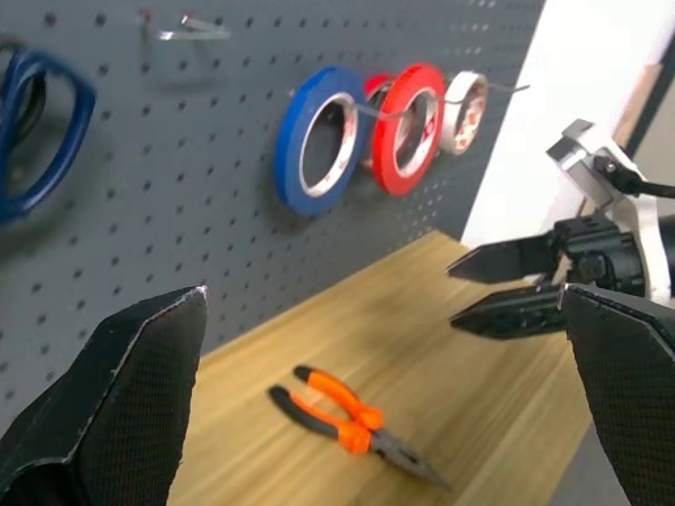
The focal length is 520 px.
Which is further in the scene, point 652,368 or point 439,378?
point 439,378

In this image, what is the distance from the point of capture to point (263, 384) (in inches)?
17.28

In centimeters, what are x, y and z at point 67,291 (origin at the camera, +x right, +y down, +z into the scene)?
(-16.0, 2.3, 30.3)

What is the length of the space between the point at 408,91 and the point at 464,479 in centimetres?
31.6

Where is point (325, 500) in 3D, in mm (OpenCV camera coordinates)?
(-8, 178, 366)

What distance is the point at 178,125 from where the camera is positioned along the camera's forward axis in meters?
0.31

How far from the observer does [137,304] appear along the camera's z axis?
0.09 metres

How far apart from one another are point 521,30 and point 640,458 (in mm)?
633

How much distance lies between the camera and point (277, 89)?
0.36m

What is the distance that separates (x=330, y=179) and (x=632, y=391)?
362 millimetres

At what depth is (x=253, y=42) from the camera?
0.33 m

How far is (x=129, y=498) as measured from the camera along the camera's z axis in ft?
0.22

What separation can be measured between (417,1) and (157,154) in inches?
10.38

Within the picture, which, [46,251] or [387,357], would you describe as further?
[387,357]

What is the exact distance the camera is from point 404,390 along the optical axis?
1.532 feet

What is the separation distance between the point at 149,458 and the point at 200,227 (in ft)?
0.99

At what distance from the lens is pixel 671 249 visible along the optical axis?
0.28 m

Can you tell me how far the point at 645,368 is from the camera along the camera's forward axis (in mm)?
76

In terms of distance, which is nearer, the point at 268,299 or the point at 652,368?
the point at 652,368

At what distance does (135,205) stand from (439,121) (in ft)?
1.00

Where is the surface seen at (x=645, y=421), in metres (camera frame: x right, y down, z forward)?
(0.046, 0.025, 0.075)

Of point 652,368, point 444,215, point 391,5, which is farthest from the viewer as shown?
point 444,215

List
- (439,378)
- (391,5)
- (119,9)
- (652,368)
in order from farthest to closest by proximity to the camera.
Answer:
1. (439,378)
2. (391,5)
3. (119,9)
4. (652,368)
